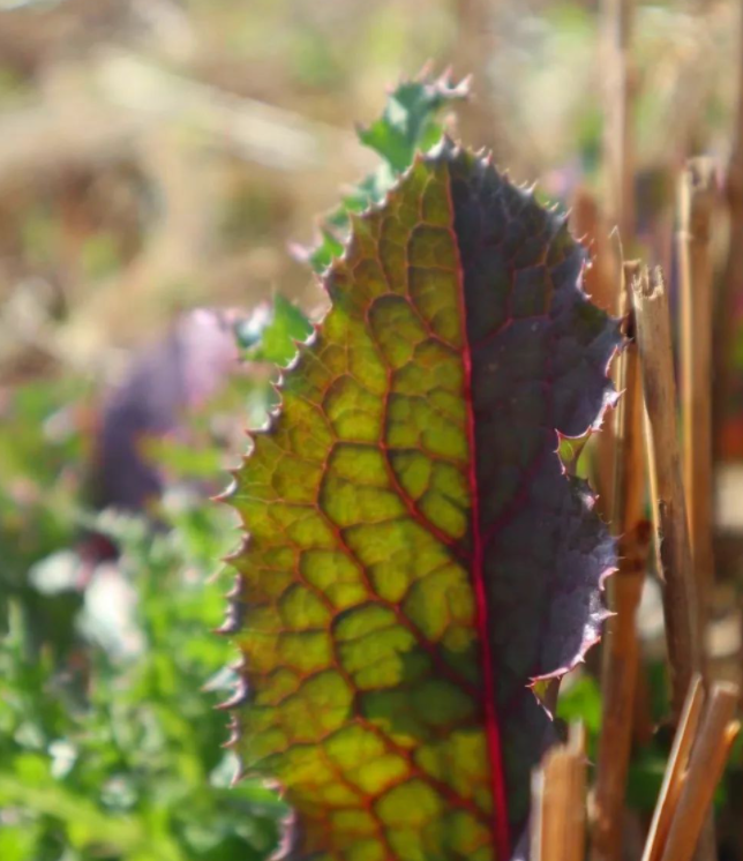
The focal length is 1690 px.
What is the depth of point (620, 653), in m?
0.245
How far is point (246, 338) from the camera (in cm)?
27.1
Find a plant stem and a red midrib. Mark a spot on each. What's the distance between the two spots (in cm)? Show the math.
Plant stem: pixel (696, 362), depth: about 26.6 cm
Red midrib: pixel (479, 592), depth: about 24.3 cm
Offset across the image: about 4.9 cm
Depth offset = 26.6 - 24.3 = 2.3 cm
Total distance = sqrt(offset across the image^2 + depth offset^2) = sqrt(4.9^2 + 2.3^2) = 5.4 cm
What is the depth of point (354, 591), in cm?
24.3
